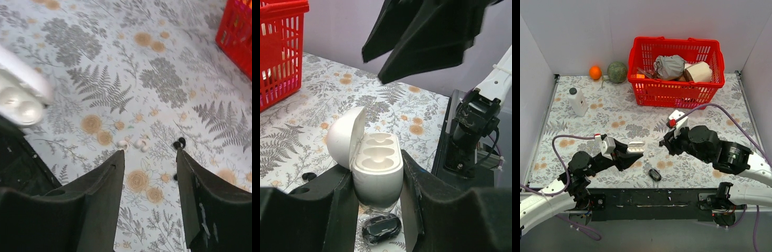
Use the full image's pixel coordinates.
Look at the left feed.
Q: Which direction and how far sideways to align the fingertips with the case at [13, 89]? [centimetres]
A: left: 9.9cm
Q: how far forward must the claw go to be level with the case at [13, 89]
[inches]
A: 1.3in
